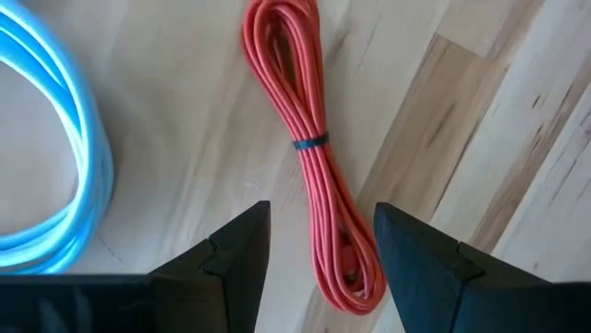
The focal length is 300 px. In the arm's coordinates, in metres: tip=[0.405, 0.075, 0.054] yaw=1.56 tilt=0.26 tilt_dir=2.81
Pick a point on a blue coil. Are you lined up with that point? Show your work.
Blue coil: at (42, 249)
Where the gripper would land: (313, 202)
Error right in the image ≈ -0.121 m
Error up in the image ≈ -0.018 m
Image right, in the arm's axes = (cos(yaw), sin(yaw)) = (cos(1.56), sin(1.56)) = (0.011, 1.000)
Image up, in the arm's axes = (-sin(yaw), cos(yaw)) = (-1.000, 0.011)
Move = error right * image right + error up * image up = -0.121 * (0.011, 1.000) + (-0.018) * (-1.000, 0.011) = (0.017, -0.121) m
Target = tip + move = (0.405, 0.075) + (0.017, -0.121) = (0.422, -0.046) m
Length of the move = sqrt(0.017^2 + (-0.121)^2) = 0.122 m
Lined up (within 0.02 m)? 0.122 >= 0.02, so no
